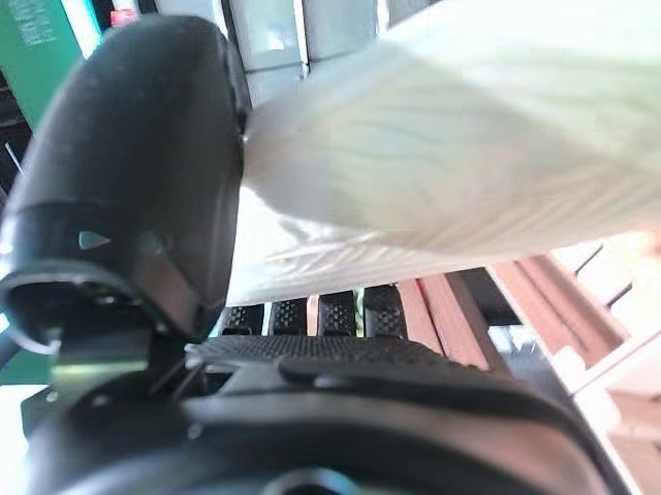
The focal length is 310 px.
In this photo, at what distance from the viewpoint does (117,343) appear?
2.02 inches

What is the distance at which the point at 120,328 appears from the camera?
52 mm

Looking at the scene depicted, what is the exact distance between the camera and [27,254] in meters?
0.046

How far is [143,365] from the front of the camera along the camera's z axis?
5.0 centimetres

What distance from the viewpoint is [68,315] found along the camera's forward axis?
0.052 metres

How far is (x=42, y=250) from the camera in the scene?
0.150 feet

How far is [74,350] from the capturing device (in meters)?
0.051

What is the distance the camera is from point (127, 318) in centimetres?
5.2

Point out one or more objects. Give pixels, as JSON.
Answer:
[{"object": "pale stem", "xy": [444, 154]}]
